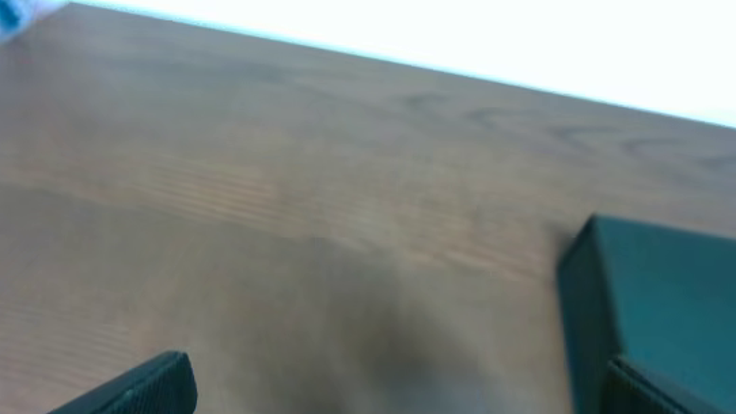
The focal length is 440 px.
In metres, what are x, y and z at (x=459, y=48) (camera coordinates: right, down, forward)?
(0.130, -0.224, 0.623)

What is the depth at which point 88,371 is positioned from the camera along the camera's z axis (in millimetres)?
313

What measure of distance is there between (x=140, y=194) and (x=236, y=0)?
35.1cm

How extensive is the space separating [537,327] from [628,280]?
0.295 feet

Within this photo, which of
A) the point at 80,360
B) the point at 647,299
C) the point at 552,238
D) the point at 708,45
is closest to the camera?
the point at 647,299

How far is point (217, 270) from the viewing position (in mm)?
377

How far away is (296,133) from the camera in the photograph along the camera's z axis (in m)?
0.509

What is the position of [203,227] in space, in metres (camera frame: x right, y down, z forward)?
(-0.149, 0.019, 0.408)

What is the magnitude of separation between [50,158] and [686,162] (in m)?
0.726

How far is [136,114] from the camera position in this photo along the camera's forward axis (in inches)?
20.03

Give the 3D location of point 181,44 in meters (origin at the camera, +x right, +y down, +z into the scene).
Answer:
(-0.253, -0.221, 0.620)

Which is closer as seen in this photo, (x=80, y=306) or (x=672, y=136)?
(x=80, y=306)

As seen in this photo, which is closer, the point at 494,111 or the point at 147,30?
the point at 494,111

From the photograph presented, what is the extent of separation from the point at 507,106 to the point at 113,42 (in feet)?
1.740

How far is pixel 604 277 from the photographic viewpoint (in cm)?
30.5

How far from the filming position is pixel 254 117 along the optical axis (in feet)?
1.718

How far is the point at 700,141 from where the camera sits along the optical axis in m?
0.575

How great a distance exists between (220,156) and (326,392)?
27.5 cm

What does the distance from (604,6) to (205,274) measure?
568 mm

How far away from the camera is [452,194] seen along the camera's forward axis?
46.3 centimetres

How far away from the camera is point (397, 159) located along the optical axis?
495 mm

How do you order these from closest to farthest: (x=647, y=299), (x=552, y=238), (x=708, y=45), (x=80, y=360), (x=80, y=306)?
(x=647, y=299), (x=80, y=360), (x=80, y=306), (x=552, y=238), (x=708, y=45)

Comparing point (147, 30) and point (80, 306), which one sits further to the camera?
point (147, 30)
